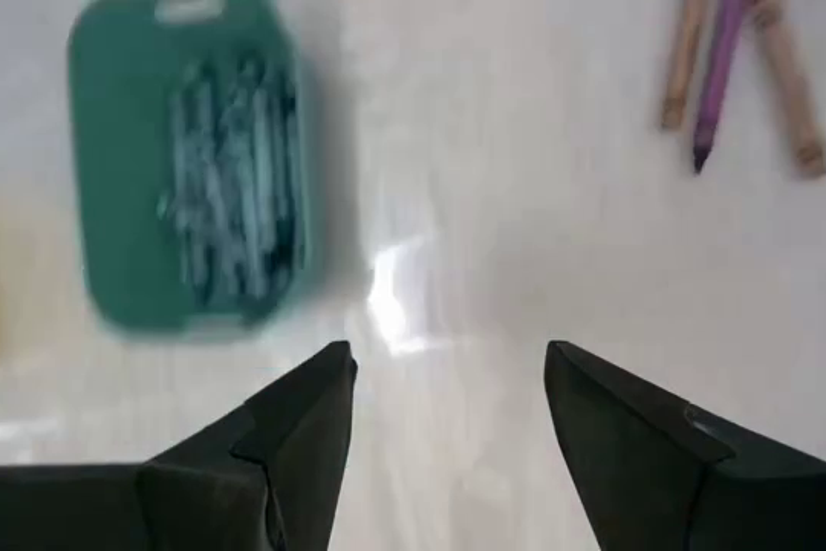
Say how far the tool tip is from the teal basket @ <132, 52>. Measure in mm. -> Approximately 230 millimeters
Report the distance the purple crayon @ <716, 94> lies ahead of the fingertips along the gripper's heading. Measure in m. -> Approximately 0.131 meters
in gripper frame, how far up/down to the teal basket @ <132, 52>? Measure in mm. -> Up by 78 millimeters
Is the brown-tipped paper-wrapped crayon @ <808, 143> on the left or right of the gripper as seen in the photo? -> Right
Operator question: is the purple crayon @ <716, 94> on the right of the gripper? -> Yes
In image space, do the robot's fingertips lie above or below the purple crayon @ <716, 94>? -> Below
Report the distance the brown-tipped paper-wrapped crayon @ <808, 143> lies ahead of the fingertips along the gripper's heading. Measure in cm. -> Approximately 11.8 centimeters
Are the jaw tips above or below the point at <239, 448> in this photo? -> Above
